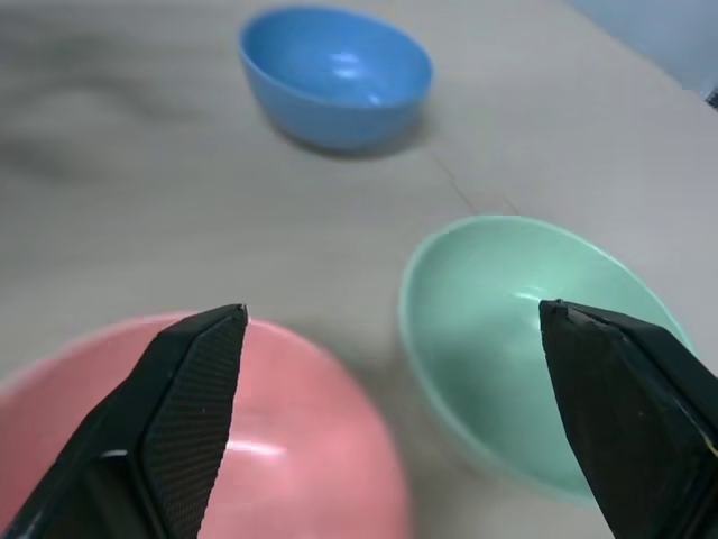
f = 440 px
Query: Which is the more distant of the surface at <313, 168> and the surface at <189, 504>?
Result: surface at <313, 168>
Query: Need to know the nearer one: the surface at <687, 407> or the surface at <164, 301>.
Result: surface at <687, 407>
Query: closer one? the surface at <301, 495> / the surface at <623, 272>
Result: surface at <301, 495>
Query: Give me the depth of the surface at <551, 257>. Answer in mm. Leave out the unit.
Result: 247
